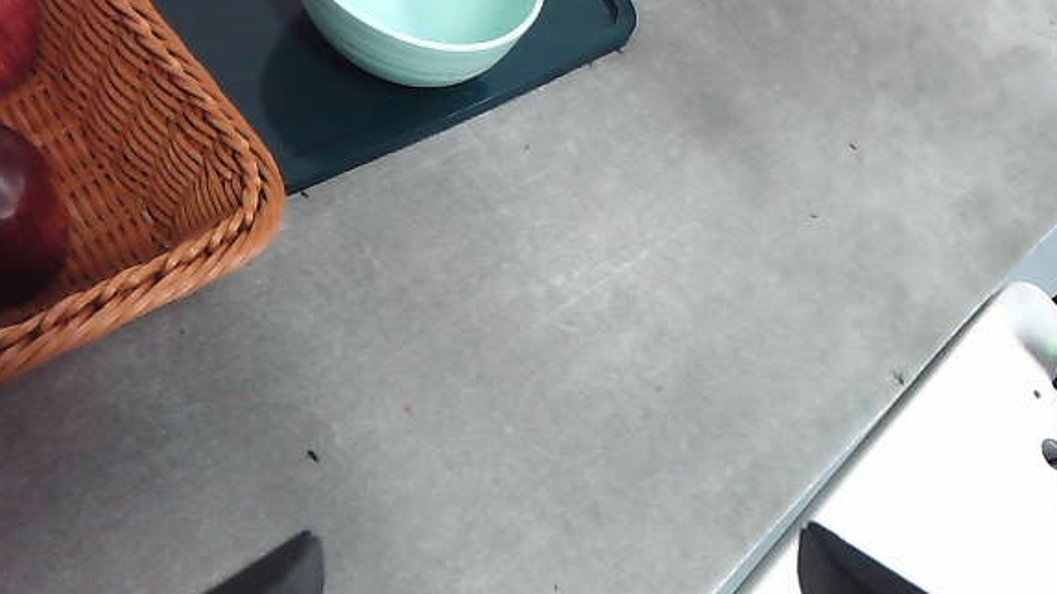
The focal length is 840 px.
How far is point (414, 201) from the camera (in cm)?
40.4
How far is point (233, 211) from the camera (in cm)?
30.8
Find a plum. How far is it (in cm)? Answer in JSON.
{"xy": [6, 211], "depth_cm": 27.2}
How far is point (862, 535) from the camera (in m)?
0.419
